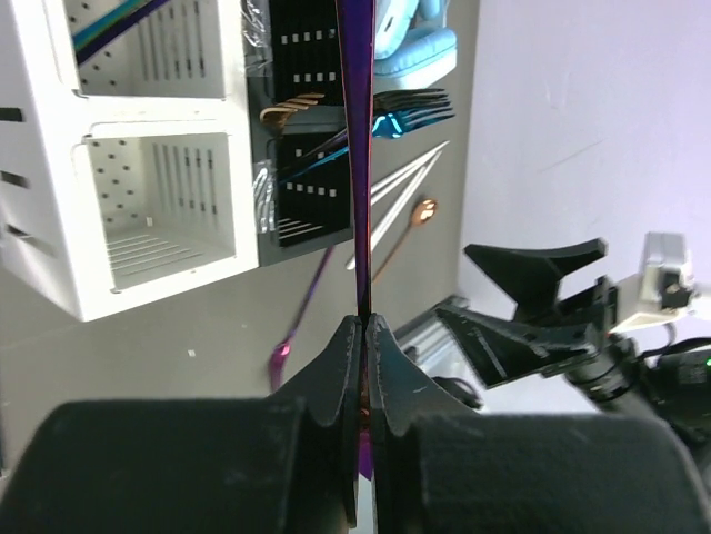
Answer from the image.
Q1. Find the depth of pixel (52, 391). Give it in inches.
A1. 12.7 inches

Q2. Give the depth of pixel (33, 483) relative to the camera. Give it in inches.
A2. 1.2 inches

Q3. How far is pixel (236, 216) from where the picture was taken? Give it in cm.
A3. 26.2 centimeters

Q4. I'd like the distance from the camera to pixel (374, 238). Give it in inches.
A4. 23.6 inches

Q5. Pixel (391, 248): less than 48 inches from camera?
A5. yes

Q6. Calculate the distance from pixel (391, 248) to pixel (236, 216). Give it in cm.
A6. 40.4 centimeters

